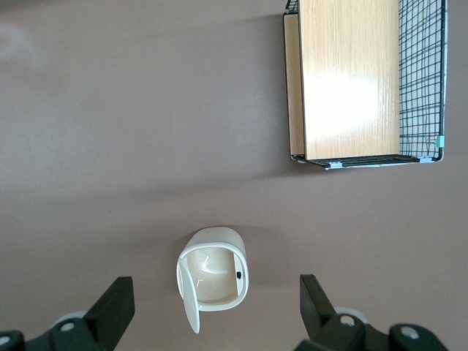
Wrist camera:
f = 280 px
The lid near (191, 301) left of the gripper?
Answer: yes
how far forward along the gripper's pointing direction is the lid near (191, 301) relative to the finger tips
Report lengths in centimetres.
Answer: 30.9
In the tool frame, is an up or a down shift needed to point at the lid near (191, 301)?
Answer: down
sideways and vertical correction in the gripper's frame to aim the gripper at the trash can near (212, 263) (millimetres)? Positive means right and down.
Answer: -38, 156
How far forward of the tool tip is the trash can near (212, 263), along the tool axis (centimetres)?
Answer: 35.2
